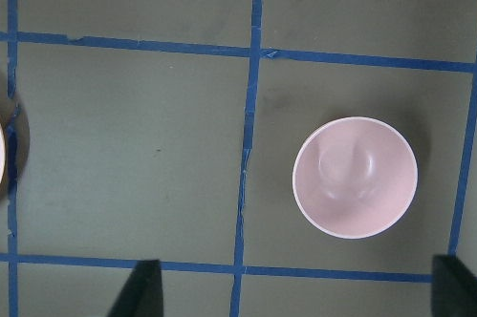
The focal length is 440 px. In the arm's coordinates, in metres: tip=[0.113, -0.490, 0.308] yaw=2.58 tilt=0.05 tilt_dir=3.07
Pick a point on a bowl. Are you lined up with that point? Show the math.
Bowl: at (356, 171)
Going straight down, the gripper lands at: (262, 139)
Gap right in the picture ≈ 0.100 m
Gap up in the picture ≈ -0.036 m
Picture right, in the arm's axes = (cos(yaw), sin(yaw)) = (cos(2.58), sin(2.58)) = (-0.846, 0.533)
Picture up, in the arm's axes = (-sin(yaw), cos(yaw)) = (-0.533, -0.846)
Move = gap right × picture right + gap up × picture up = 0.100 × (-0.846, 0.533) + (-0.036) × (-0.533, -0.846) = (-0.065, 0.084) m
Target = tip + move = (0.113, -0.490) + (-0.065, 0.084) = (0.048, -0.406) m
Length of the move = √((-0.065)² + 0.084²) = 0.106 m
Lined up (within 0.02 m)? 0.106 ≥ 0.02, so no
